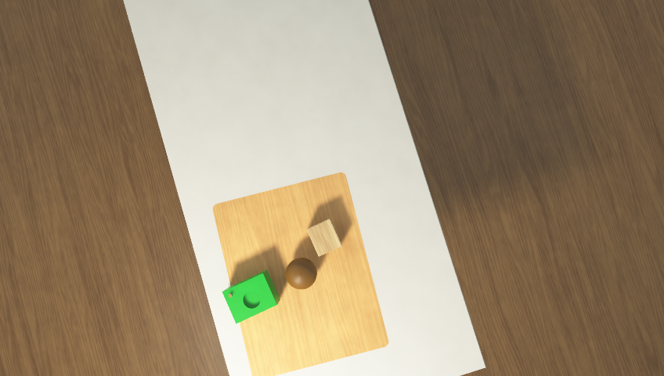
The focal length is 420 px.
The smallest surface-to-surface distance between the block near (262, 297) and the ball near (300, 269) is 3.6 cm.
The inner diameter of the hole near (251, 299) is 3.6 cm.
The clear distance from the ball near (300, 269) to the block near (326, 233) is 1.9 cm.
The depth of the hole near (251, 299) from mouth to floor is 0.9 cm.
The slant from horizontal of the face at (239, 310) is 0 deg.
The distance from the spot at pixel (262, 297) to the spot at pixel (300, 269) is 9.7 cm.
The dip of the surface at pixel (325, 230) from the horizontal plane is 0 deg.
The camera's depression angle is 86 deg.
